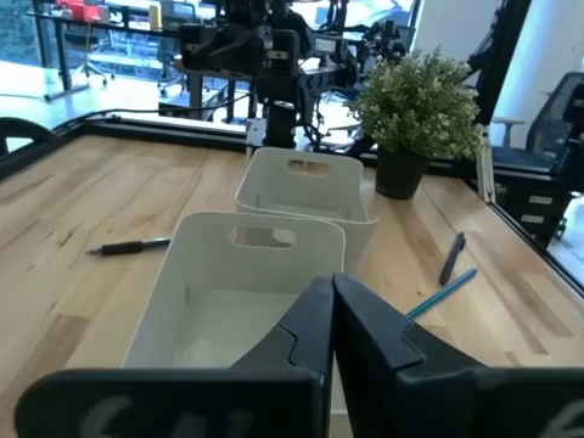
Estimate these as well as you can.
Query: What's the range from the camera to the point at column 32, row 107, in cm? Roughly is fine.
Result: The depth is 366 cm.
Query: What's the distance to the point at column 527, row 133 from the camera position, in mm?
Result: 2840 mm from the camera.
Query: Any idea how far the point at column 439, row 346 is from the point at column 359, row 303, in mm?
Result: Best guess: 22 mm.
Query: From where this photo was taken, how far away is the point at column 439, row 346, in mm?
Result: It's about 65 mm away.
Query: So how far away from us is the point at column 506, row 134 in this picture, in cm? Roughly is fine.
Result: 281 cm or so.
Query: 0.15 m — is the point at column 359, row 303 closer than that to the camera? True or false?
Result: True
